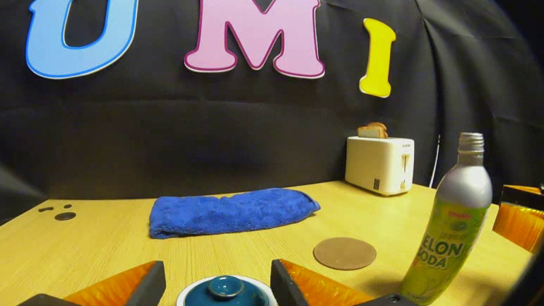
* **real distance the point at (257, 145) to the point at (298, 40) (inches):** 13.3
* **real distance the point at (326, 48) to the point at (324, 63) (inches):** 2.2
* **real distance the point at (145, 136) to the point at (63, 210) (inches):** 11.9
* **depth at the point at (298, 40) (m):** 0.525
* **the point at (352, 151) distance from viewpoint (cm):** 67.7
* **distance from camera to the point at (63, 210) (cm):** 34.3
